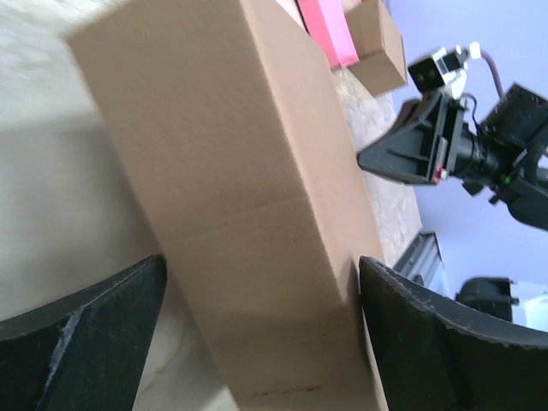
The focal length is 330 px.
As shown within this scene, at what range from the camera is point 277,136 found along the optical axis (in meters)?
0.103

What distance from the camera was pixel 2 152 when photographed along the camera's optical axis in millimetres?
158

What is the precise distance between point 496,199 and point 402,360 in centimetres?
37.0

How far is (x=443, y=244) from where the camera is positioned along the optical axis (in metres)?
0.776

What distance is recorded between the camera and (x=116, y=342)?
100 millimetres

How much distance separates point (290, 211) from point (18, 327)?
3.02 inches

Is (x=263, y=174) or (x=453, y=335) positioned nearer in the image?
(x=453, y=335)

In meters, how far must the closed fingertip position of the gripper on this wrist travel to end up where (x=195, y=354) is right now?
0.116

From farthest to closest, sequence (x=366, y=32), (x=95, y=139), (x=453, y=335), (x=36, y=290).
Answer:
(x=366, y=32) → (x=95, y=139) → (x=36, y=290) → (x=453, y=335)

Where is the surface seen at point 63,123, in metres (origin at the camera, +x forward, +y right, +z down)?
(0.181, -0.118, -0.046)

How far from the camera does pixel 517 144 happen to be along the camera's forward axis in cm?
36.5

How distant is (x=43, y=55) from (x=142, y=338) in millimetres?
163

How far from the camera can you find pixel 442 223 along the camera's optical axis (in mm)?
762

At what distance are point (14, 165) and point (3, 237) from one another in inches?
1.38

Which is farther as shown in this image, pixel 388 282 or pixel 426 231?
pixel 426 231

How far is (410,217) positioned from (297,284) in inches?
24.10

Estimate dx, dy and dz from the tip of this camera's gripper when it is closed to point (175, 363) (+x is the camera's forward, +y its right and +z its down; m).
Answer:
(0.063, -0.058, 0.074)

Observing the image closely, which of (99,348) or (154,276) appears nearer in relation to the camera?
(99,348)

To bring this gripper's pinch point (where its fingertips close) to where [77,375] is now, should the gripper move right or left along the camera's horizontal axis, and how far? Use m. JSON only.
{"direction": "left", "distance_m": 0.041}

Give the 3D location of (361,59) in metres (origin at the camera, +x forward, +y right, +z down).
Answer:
(0.512, 0.127, -0.230)

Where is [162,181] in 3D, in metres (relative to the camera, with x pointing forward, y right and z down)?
(0.125, -0.044, -0.010)

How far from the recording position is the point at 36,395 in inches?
2.65

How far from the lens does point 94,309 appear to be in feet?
0.290

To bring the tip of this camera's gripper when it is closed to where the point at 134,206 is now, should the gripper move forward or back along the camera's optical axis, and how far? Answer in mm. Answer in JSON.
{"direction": "forward", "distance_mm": 59}

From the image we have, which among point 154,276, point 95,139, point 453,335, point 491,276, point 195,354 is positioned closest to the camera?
point 453,335

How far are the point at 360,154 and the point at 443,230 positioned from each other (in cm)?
52.4

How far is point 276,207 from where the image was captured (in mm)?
113
